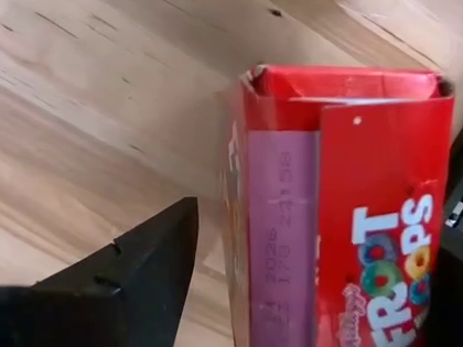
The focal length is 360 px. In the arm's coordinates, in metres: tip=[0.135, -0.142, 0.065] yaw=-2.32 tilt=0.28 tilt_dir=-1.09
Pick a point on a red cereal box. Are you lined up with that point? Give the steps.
Red cereal box: at (336, 163)
Going straight down, the gripper lands at: (289, 210)
Offset right in the picture ~ -0.001 m
Offset up in the picture ~ 0.021 m
Picture right, in the arm's axes = (cos(yaw), sin(yaw)) = (cos(-2.32), sin(-2.32)) = (-0.681, -0.732)
Picture up, in the arm's axes = (-sin(yaw), cos(yaw)) = (0.732, -0.681)
Move = offset right * picture right + offset up * picture up = -0.001 * (-0.681, -0.732) + 0.021 * (0.732, -0.681) = (0.016, -0.014) m
Goal = tip + move = (0.135, -0.142) + (0.016, -0.014) = (0.151, -0.156) m
Distance to move = sqrt(0.016**2 + (-0.014)**2) = 0.021 m
Lined up (within 0.02 m)? 0.021 >= 0.02, so no
